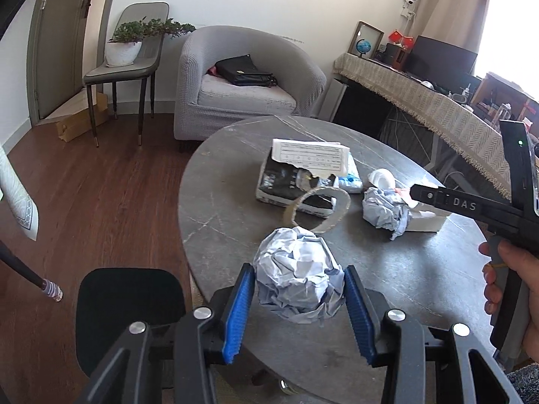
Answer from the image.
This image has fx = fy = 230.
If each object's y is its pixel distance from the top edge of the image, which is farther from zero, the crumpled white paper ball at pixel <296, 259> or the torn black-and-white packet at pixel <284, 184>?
the crumpled white paper ball

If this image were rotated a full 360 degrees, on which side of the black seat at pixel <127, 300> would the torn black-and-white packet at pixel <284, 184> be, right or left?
right

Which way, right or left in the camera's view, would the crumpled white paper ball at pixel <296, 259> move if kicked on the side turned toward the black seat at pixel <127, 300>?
right

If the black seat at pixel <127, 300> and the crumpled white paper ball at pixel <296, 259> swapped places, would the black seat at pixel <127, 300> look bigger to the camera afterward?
yes

